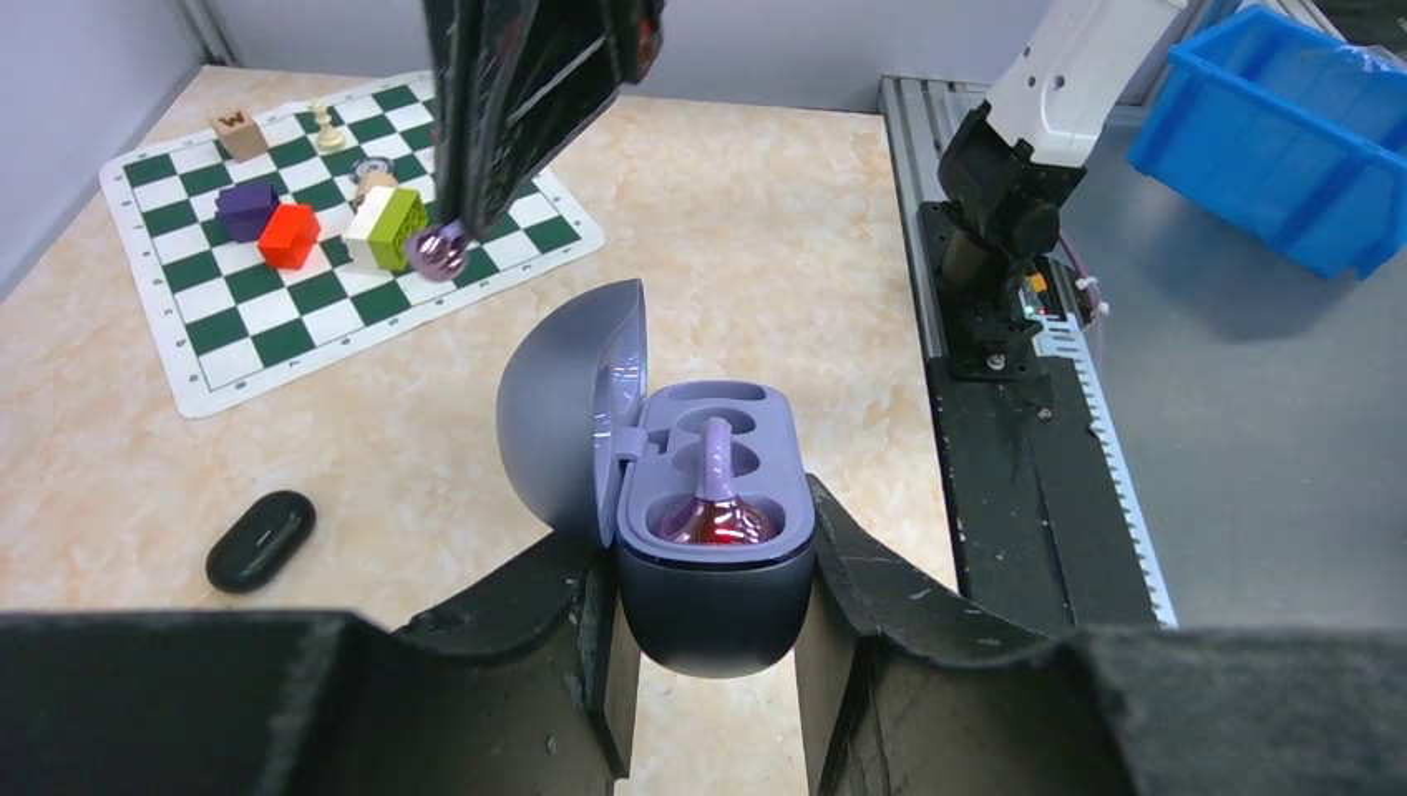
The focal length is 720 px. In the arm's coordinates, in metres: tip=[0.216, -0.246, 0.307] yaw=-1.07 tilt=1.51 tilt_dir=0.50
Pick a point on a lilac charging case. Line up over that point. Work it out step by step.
Lilac charging case: at (598, 443)
Spot straight below the gripper: (715, 490)
Offset right in the image ≈ -0.016 m
Offset up in the image ≈ -0.021 m, ignoring height (the point only appears above the landing spot because of the viewpoint)
Image right, in the arm's axes = (cos(yaw), sin(yaw)) = (cos(-1.07), sin(-1.07)) = (0.480, -0.877)
Image up, in the arm's axes = (-sin(yaw), cos(yaw)) = (0.877, 0.480)
Move = offset right × image right + offset up × image up = -0.016 × (0.480, -0.877) + (-0.021) × (0.877, 0.480) = (-0.026, 0.004) m
New position = tip + move = (0.216, -0.246) + (-0.026, 0.004) = (0.190, -0.242) m
Length of the move = √((-0.026)² + 0.004²) = 0.026 m
Already lined up (within 0.02 m)? 0.026 ≥ 0.02, so no
